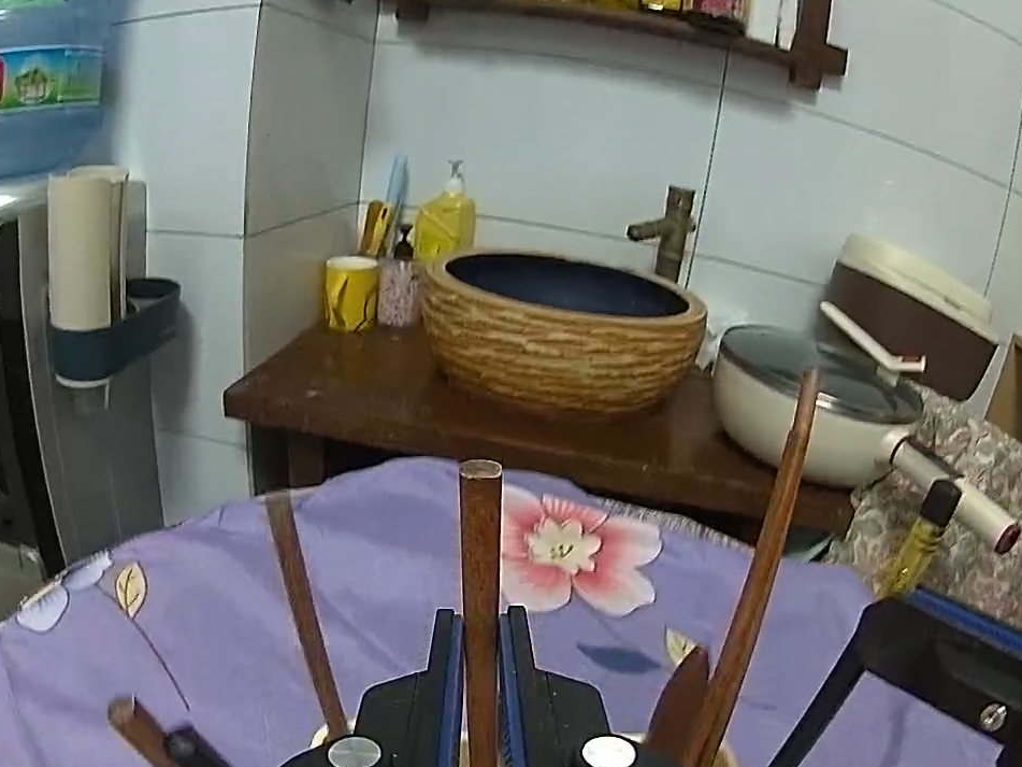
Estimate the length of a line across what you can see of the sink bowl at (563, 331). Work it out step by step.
Real size ~ 34.8 cm
Edges: (422, 324), (700, 345)
Apparent size = sqrt((700 - 422)**2 + (345 - 324)**2) = 279 px
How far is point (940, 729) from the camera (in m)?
0.373
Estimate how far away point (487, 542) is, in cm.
12.1
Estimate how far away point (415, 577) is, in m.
0.493
